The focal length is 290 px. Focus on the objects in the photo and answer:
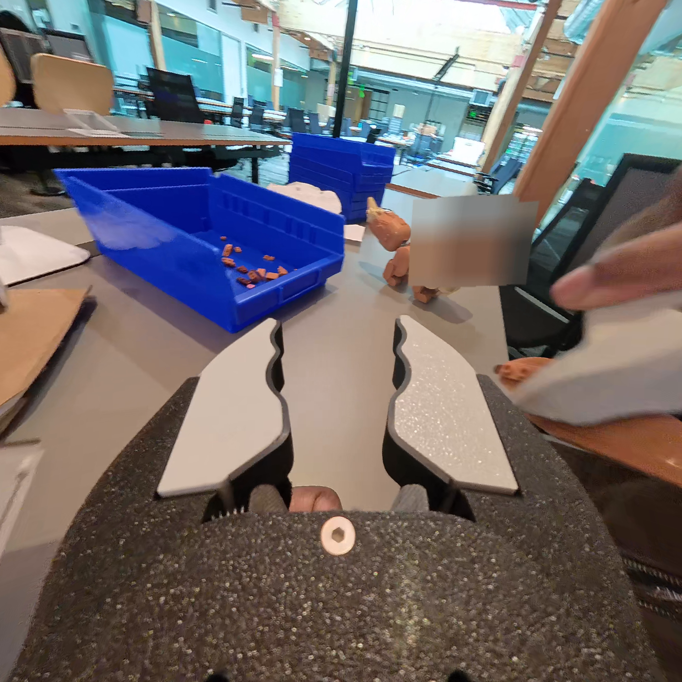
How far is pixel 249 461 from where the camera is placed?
0.066m

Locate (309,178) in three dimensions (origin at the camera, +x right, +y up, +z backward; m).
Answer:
(-0.107, 0.544, -0.959)

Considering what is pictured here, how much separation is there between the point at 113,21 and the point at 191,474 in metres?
8.176

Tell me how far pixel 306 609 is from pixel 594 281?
0.407 ft

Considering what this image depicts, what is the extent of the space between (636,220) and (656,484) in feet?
0.772

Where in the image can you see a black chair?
[575, 236]

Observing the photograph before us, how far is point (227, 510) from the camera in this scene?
0.065m

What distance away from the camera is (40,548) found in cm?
15.5

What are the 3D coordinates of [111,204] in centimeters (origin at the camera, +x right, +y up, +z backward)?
(-24.5, 14.6, -30.6)

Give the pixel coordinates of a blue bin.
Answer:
(206, 243)

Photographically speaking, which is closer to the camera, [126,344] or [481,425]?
[481,425]

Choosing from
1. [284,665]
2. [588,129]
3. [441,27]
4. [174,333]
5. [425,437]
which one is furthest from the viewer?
[441,27]

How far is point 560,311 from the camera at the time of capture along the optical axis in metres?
1.337

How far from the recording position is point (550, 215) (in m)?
2.230

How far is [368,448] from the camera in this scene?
0.780 ft

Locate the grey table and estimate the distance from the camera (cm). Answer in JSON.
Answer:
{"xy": [332, 369], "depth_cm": 30.4}

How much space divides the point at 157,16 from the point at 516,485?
8021mm

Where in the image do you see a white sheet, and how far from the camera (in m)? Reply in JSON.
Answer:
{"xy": [33, 254], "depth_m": 0.365}

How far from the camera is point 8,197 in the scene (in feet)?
8.020

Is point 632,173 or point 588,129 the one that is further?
point 588,129

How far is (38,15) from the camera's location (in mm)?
4454
